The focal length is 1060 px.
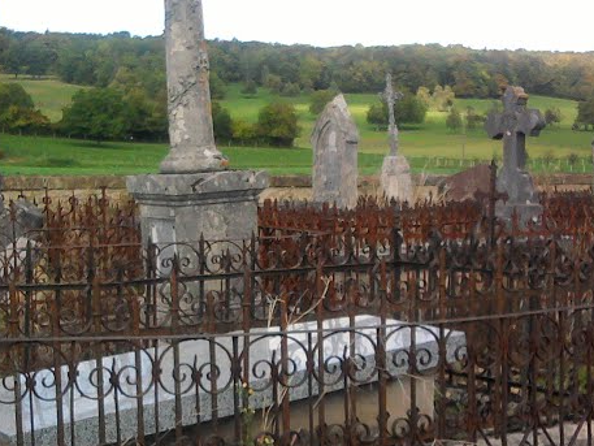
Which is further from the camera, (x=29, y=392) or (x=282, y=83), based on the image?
(x=282, y=83)

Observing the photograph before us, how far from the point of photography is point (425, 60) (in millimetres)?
40103

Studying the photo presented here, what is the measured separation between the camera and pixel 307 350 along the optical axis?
5.19 meters

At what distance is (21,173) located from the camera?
74.1 ft

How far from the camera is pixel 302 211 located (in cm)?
1456

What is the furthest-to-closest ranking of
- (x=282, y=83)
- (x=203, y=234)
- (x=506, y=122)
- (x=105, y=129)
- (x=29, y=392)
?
1. (x=282, y=83)
2. (x=105, y=129)
3. (x=506, y=122)
4. (x=203, y=234)
5. (x=29, y=392)

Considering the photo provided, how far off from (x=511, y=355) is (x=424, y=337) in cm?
71

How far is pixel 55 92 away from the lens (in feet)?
118

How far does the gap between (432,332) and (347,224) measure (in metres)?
4.56

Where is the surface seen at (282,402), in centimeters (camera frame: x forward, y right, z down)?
(533, -7, 91)

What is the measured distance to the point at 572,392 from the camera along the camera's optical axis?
6.42m

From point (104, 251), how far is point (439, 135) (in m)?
28.1

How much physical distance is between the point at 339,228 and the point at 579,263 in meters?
6.08

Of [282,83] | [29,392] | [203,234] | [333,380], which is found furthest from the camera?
[282,83]

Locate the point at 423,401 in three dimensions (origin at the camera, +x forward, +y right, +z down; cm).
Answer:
(648, 78, 110)

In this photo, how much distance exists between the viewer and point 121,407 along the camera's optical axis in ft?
18.6

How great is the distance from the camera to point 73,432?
17.4 feet

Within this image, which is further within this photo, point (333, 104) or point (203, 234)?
point (333, 104)

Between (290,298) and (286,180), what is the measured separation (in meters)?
16.7

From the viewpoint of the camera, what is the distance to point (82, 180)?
20.8 metres

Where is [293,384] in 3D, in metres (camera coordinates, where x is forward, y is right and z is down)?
(5.91, -0.02, 0.91)

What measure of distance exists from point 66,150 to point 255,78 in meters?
10.7

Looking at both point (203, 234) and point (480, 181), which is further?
point (480, 181)
